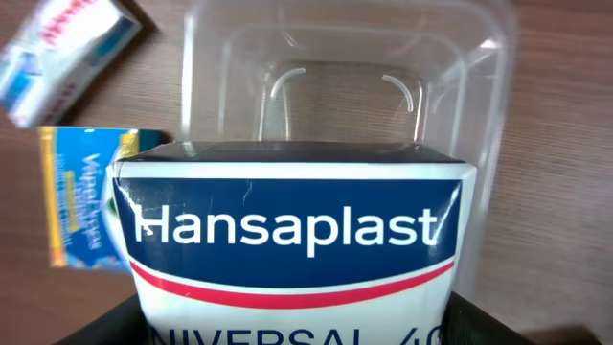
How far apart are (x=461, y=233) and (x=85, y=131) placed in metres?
0.25

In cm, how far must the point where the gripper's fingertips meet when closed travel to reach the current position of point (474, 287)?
19.0

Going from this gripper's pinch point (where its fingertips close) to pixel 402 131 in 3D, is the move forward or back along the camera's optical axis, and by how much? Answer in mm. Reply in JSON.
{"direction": "forward", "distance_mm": 124}

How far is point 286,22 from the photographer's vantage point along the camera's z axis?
0.718 feet

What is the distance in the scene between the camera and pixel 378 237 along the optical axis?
6.4 centimetres

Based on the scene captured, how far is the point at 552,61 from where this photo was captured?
20.0 cm

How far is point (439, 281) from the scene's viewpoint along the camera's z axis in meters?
0.07

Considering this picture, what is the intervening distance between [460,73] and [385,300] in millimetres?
192

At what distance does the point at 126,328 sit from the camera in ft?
0.20

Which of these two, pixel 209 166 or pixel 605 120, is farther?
pixel 605 120

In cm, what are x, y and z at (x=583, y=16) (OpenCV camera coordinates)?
(17.6, -9.7, 19.4)

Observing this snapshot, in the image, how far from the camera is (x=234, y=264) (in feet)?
0.21

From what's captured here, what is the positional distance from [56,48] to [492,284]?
0.35m

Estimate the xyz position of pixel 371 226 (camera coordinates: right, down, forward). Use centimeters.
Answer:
(1.4, 1.1, 6.4)

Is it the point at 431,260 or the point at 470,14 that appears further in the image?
the point at 470,14

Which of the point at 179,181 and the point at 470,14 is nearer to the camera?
the point at 179,181

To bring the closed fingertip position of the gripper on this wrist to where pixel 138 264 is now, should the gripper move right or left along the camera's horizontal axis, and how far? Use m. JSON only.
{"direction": "left", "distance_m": 0.034}

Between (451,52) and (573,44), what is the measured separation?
0.07 m

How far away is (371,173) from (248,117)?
0.18 metres

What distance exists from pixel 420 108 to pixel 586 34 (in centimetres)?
10.9

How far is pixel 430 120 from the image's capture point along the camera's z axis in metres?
0.21

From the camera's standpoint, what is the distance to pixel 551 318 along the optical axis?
0.731 ft

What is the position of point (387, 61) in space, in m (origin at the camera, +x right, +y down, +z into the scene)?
(0.058, -0.075, 0.213)

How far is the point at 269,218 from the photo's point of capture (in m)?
0.06

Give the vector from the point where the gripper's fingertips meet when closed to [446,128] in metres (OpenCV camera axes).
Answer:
(0.099, -0.064, 0.119)
